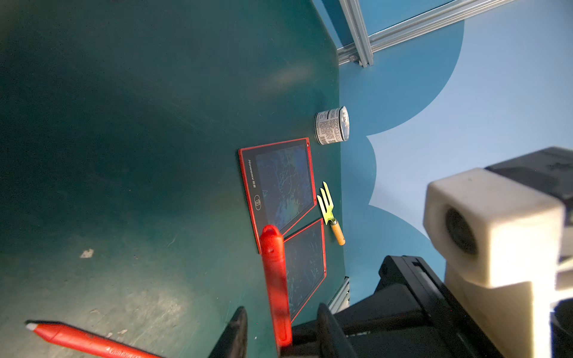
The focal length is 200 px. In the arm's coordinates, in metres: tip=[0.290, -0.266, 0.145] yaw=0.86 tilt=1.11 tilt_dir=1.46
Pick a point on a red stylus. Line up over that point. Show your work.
Red stylus: at (60, 334)
Spot straight below the gripper: (146, 268)
Error right in the image ≈ -0.047 m
Error up in the image ≈ -0.027 m
Image right, in the arm's axes = (cos(yaw), sin(yaw)) = (cos(0.86), sin(0.86)) = (0.652, 0.758)
Image up, in the arm's axes = (-sin(yaw), cos(yaw)) = (-0.758, 0.652)
Move = error right · image right + error up · image up = -0.047 · (0.652, 0.758) + (-0.027) · (-0.758, 0.652) = (-0.010, -0.053) m
Goal = tip + move = (0.290, -0.266) + (-0.010, -0.053) = (0.280, -0.319) m
Length of the move = √((-0.010)² + (-0.053)²) = 0.054 m
Lined up to begin with (within 0.02 m)? 0.054 ≥ 0.02, so no
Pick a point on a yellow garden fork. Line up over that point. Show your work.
Yellow garden fork: at (327, 213)
Spot straight below the gripper: (146, 268)
Error right in the image ≈ 0.416 m
Error up in the image ≈ 0.031 m
Image right, in the arm's axes = (cos(yaw), sin(yaw)) = (cos(0.86), sin(0.86)) = (0.652, 0.758)
Image up, in the arm's axes = (-sin(yaw), cos(yaw)) = (-0.758, 0.652)
Move = error right · image right + error up · image up = 0.416 · (0.652, 0.758) + 0.031 · (-0.758, 0.652) = (0.248, 0.336) m
Goal = tip + move = (0.290, -0.266) + (0.248, 0.336) = (0.538, 0.070) m
Length of the move = √(0.248² + 0.336²) = 0.418 m
Lined up to begin with (within 0.02 m)? 0.418 ≥ 0.02, so no
